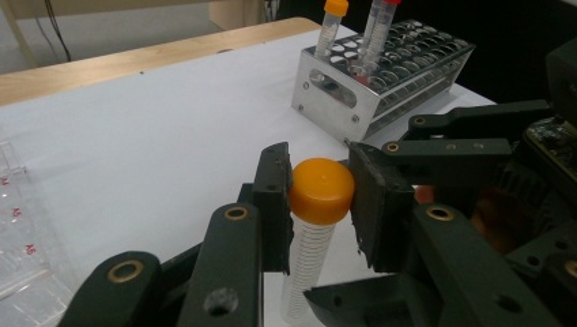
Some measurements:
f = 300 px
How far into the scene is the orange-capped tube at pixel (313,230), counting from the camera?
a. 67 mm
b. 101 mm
b
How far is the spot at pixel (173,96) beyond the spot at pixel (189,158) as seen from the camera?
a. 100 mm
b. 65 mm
b
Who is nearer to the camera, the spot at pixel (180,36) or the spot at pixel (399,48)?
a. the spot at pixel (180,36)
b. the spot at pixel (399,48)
b
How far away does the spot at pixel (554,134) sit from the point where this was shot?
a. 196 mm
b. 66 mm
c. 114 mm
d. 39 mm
c
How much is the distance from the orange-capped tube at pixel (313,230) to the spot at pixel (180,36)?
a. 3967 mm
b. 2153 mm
b
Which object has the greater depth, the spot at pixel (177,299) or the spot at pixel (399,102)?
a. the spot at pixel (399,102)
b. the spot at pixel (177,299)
a
